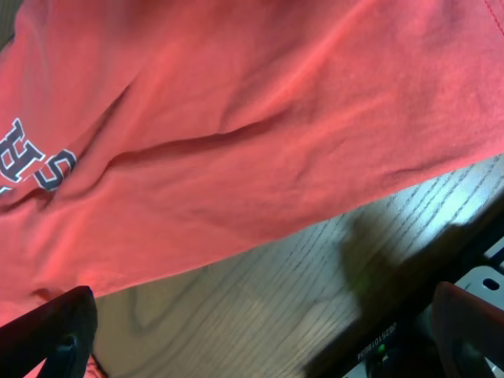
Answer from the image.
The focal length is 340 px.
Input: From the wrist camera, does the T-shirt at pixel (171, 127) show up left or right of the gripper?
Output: Left.
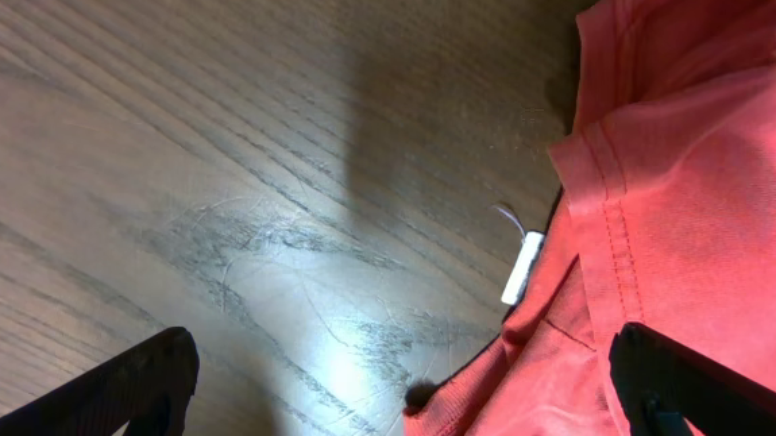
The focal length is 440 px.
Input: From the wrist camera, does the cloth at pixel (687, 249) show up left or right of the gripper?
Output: Right.
